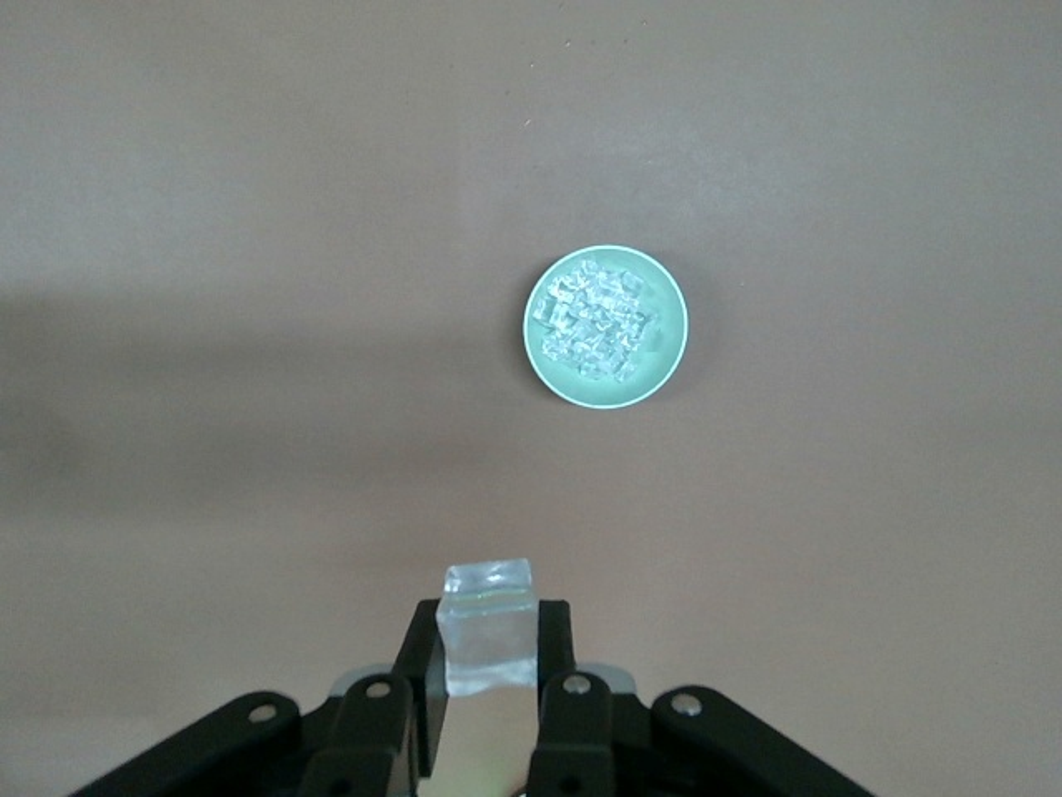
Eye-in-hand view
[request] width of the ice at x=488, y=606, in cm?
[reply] 2.2 cm
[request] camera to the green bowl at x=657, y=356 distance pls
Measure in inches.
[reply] 21.7 in
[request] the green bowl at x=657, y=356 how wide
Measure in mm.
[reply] 136 mm
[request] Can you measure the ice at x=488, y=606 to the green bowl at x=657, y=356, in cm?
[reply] 43.3 cm
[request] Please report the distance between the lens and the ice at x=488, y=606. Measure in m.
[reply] 0.143 m
